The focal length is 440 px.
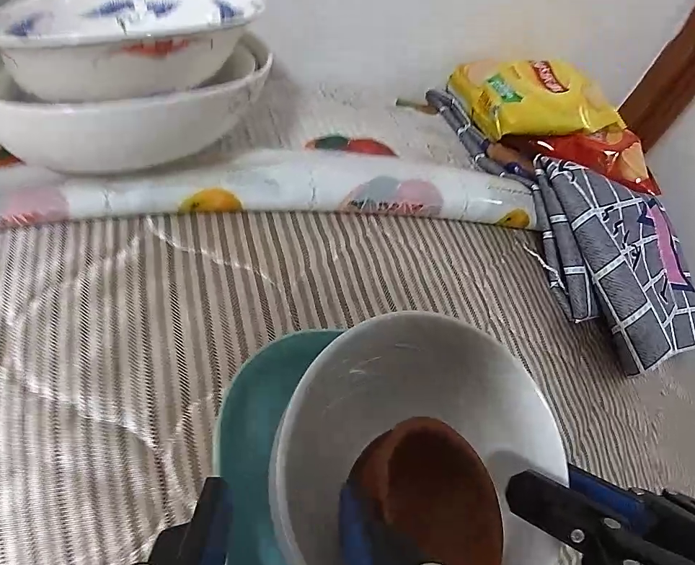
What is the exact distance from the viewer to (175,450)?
174mm

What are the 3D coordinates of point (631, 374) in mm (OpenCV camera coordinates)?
(242, 62, 314)

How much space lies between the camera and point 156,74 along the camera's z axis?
197 mm

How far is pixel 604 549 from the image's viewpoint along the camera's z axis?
0.10 meters

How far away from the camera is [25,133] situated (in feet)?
0.57

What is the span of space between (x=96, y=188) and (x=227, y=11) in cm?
16.0

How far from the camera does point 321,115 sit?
1.220 ft

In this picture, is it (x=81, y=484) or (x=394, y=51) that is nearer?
(x=81, y=484)

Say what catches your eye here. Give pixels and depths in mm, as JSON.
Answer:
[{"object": "teal bowl", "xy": [253, 412], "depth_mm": 156}, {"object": "brown dish", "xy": [444, 513], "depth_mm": 144}, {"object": "striped bed", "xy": [4, 383], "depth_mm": 159}, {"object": "white bowl", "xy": [401, 383], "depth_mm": 164}]

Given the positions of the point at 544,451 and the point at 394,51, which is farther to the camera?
the point at 394,51

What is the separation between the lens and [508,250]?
1.176 ft

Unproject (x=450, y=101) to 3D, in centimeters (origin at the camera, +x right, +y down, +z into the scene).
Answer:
(11.8, -20.6, 46.2)

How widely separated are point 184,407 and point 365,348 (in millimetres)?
95

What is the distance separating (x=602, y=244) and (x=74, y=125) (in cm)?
35.7

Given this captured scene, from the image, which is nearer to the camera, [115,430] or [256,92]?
[115,430]

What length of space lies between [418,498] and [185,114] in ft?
0.67

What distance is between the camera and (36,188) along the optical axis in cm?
20.5

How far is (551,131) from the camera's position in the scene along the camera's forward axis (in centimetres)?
41.6
